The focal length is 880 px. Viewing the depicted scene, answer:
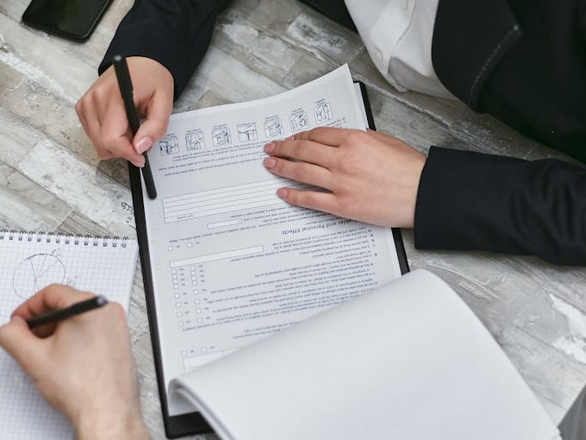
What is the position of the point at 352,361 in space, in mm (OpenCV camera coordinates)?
(55, 131, 814)

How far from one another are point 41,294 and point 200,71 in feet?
1.14

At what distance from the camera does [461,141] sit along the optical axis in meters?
1.02

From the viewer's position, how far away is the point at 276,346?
0.83 m

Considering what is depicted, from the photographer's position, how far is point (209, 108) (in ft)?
3.44

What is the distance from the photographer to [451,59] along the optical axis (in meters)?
0.96

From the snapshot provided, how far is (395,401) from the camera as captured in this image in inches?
31.5

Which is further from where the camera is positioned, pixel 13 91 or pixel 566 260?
pixel 13 91

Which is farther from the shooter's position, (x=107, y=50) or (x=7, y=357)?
(x=107, y=50)

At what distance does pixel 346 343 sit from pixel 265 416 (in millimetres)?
101

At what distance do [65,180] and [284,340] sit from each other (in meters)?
0.35

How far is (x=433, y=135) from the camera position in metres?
1.03

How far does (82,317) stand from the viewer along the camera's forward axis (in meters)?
0.88

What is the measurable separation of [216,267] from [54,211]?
202mm

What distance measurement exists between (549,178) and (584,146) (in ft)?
0.25

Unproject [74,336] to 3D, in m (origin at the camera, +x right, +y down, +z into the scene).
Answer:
(-0.21, 0.11, 0.88)

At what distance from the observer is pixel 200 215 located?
98 centimetres

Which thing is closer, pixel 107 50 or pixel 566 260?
pixel 566 260

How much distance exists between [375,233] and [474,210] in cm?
11

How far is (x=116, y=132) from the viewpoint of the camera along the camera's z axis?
0.96 meters

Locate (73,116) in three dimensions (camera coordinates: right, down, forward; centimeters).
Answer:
(-26, -12, 106)
